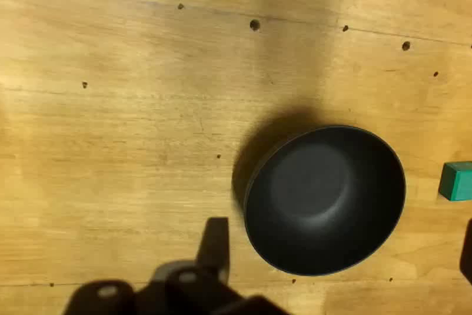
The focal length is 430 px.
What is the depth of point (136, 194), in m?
0.45
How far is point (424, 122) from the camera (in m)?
0.47
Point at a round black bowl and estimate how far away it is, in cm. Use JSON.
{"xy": [325, 199], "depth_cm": 48.5}
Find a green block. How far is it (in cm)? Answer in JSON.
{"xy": [462, 181], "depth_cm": 48.7}
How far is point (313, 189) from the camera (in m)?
0.48
